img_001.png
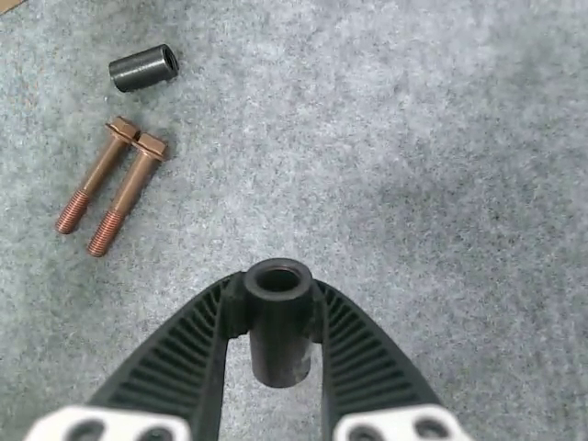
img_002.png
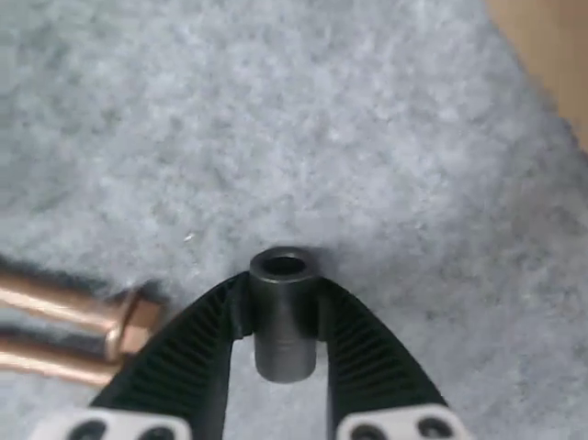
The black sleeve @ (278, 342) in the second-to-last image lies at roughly 12.0 centimetres from the camera.
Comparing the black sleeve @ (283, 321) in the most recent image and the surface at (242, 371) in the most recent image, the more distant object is the surface at (242, 371) in the most recent image.
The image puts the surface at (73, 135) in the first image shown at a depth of 25.0 centimetres.
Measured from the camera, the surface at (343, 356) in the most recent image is 9.4 centimetres away.
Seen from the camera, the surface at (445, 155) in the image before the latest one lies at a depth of 20.9 centimetres.
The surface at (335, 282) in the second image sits 12.0 centimetres from the camera.
